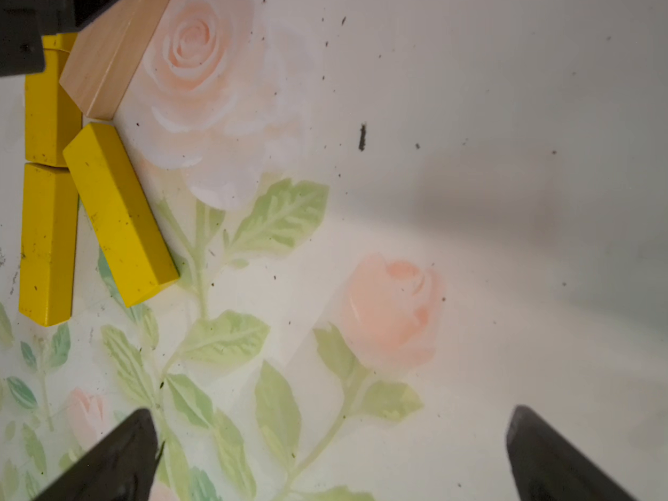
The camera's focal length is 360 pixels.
To grasp the shorter yellow block at x=106, y=180, the gripper must open about 35 mm.
The actual length of the shorter yellow block at x=106, y=180 is close to 93 mm.
